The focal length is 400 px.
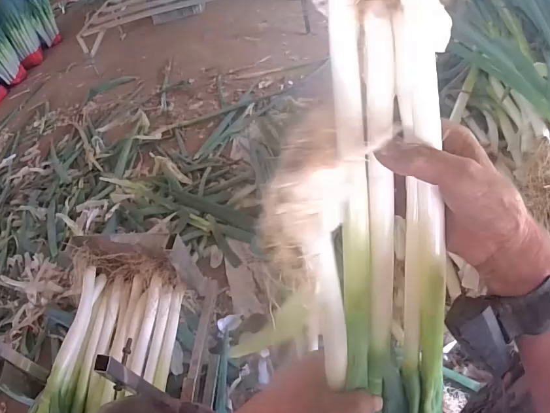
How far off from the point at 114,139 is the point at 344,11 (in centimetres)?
153.5

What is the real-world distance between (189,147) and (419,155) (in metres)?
1.311

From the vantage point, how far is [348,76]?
26.6cm

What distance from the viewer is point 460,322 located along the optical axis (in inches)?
10.23

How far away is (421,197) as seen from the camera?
27.3 centimetres

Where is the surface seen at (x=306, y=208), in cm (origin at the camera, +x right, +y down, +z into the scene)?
(1.8, 0.1, 23.4)

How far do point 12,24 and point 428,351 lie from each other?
3.170m

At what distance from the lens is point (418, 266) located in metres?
0.298

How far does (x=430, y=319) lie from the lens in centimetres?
31.1

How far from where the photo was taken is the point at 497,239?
243 millimetres

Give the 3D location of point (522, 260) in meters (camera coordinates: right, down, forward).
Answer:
(0.169, 0.034, 0.237)

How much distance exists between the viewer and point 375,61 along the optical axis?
26.2 cm

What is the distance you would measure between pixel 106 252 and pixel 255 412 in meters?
0.608

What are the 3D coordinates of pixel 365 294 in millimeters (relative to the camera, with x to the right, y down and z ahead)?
(74, 72, 319)

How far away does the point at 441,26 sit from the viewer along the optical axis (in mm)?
240

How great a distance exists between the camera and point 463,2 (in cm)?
96.6
